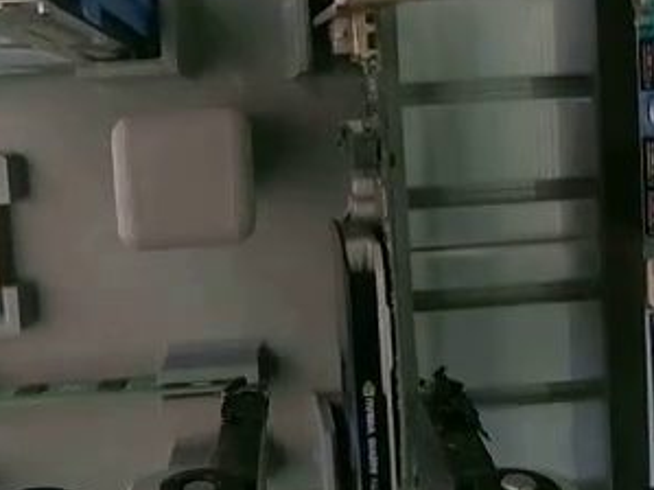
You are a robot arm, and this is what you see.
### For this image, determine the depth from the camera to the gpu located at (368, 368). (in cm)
25.6

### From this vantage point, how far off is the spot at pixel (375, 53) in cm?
24.0

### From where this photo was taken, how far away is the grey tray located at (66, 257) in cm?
31.9

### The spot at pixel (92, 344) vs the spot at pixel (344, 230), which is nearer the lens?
spot at pixel (344, 230)

